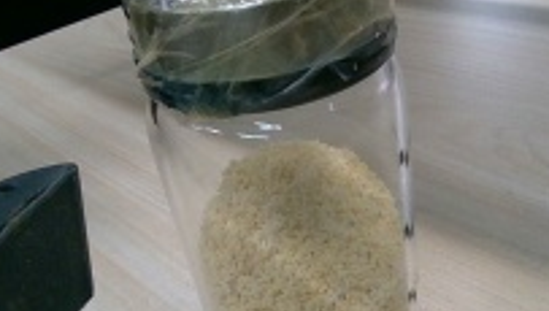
Q1. How far apart, point to point, are the surface at (x=458, y=220) and the grain jar at (x=304, y=171) (cm)? Use a full sentence.
A1. The surface at (x=458, y=220) and the grain jar at (x=304, y=171) sit about 11.1 cm from each other.

Q2. Is the grain jar at (x=304, y=171) less than 20 cm out from the lens?
A2. yep

Q3. Report the depth value at the surface at (x=493, y=290). In cm, please. Use a full sentence.
A3. From where the picture was taken, the surface at (x=493, y=290) is about 17.7 cm away.

Q4. What is the distance between the camera and the surface at (x=458, y=220) (cm)? Use a full sentence.
A4. The estimated depth of the surface at (x=458, y=220) from the camera is 20.7 cm.

Q5. The surface at (x=547, y=33) or the surface at (x=223, y=131), which one's closer? Use a full sentence.
A5. Of the surface at (x=223, y=131) and the surface at (x=547, y=33), the lower depth value goes to the surface at (x=223, y=131).

Q6. Any idea how far the surface at (x=444, y=36) is from the surface at (x=493, y=290) (cm)? Use a full sentence.
A6. The surface at (x=493, y=290) lies at a distance from the surface at (x=444, y=36) of about 20.4 cm.

Q7. Of the surface at (x=33, y=193) and the surface at (x=444, y=36), which one is farther from the camera? Use a full sentence.
A7. As for the surface at (x=444, y=36) and the surface at (x=33, y=193), the farther away is the surface at (x=444, y=36).

Q8. From the camera, how far is the surface at (x=482, y=239) (cm)? Use a full sentence.
A8. The range from the camera to the surface at (x=482, y=239) is 19.7 cm.

